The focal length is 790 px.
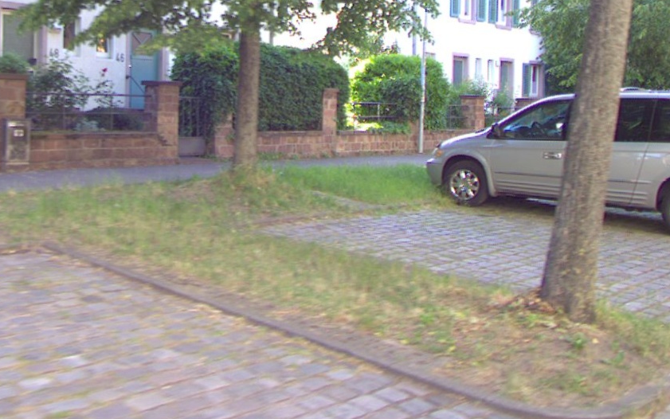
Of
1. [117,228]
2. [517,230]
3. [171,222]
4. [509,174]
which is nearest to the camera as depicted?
[117,228]

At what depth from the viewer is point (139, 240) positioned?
717 cm

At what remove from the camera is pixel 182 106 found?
52.7ft

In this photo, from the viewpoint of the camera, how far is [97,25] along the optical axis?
876 cm

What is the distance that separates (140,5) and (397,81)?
43.2 feet

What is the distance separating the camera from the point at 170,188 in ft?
34.5

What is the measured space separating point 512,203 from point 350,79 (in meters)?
9.98

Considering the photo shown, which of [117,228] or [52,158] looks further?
[52,158]

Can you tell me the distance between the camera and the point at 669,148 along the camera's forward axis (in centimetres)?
1069

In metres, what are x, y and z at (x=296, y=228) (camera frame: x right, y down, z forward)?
(-0.46, 0.21, 9.22)

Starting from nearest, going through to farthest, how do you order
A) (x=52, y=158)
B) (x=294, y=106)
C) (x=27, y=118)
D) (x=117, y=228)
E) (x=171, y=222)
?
(x=117, y=228) < (x=171, y=222) < (x=52, y=158) < (x=27, y=118) < (x=294, y=106)

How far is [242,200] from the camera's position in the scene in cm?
1030

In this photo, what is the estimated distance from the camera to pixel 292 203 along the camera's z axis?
10.5m

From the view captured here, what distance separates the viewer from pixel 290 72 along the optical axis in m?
17.2

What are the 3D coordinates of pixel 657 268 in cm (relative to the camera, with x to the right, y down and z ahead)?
(295, 49, 831)

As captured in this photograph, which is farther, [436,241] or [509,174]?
[509,174]

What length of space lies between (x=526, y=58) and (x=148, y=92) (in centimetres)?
2301

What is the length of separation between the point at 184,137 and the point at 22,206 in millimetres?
7329

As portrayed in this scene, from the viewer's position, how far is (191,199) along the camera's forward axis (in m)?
10.1

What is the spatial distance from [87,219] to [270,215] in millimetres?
2306

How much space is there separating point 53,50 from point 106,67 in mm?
4224

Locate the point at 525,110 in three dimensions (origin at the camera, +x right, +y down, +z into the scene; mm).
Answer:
(2645, -1387, 11952)

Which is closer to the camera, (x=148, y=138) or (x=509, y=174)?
(x=509, y=174)
